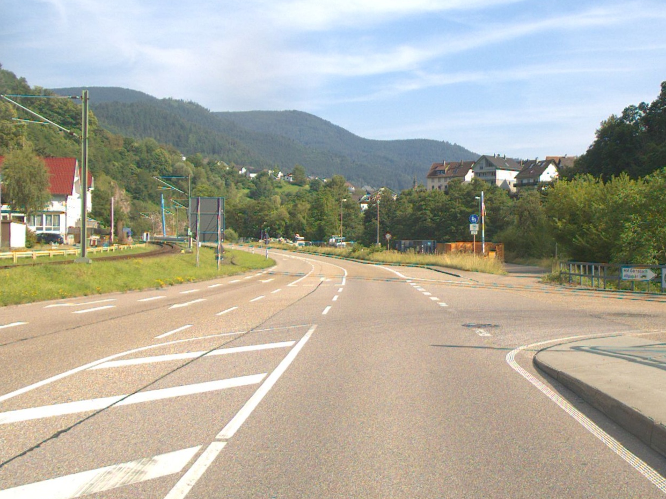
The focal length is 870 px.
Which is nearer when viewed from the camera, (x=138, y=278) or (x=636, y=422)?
(x=636, y=422)

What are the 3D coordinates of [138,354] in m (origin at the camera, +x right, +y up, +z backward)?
(-2.81, -1.45, -12.88)

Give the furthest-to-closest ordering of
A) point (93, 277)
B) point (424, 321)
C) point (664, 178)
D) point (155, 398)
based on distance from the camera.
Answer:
point (664, 178) > point (93, 277) > point (424, 321) > point (155, 398)

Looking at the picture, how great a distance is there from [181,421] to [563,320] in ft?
42.2

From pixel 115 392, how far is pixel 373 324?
8795 mm

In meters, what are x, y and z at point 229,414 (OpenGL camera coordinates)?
(-0.95, -1.47, -8.17)

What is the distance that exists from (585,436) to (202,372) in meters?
5.27

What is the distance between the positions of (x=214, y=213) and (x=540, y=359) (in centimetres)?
4928

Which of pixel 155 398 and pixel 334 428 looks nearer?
pixel 334 428

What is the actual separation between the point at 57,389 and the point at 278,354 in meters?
3.82

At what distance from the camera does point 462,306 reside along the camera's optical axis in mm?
23127

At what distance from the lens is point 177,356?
1247 centimetres

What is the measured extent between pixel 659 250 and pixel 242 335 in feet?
120

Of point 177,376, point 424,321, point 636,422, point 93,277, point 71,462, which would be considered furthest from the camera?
point 93,277

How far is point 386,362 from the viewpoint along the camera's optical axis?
1168 centimetres

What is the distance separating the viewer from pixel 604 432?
708 centimetres

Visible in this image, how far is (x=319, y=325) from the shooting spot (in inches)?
697

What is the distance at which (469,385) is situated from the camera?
9688mm

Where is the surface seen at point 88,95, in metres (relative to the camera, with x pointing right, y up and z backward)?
(-10.73, 6.48, -39.17)

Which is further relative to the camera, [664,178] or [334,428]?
[664,178]

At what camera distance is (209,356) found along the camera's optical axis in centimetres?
1252

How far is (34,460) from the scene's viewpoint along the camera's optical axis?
256 inches

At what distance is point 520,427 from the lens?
7388 millimetres
